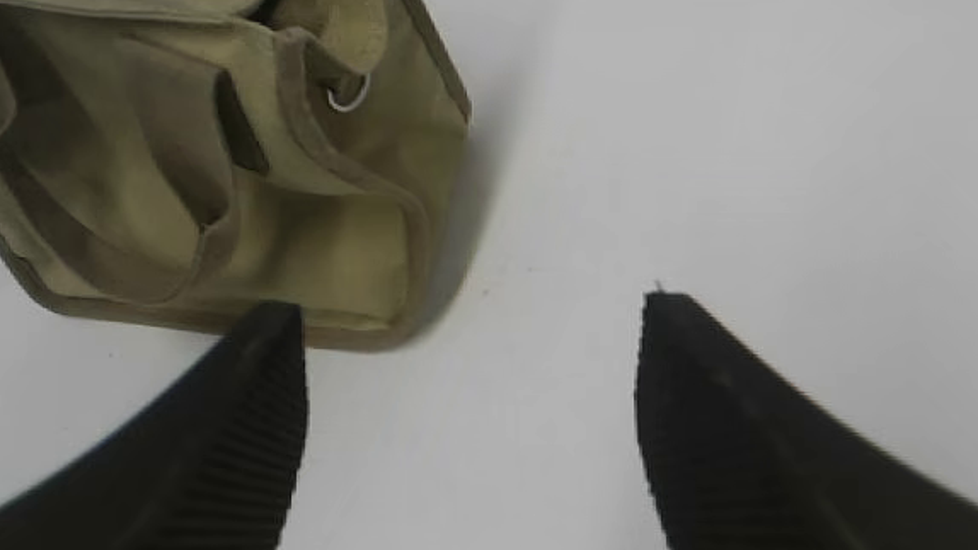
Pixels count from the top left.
By how much, and which way, is the bag at x=201, y=104 off to the side of the gripper? Give it in centimetres. A rough figure will do. Say it as you would aloud.
Nine centimetres to the left

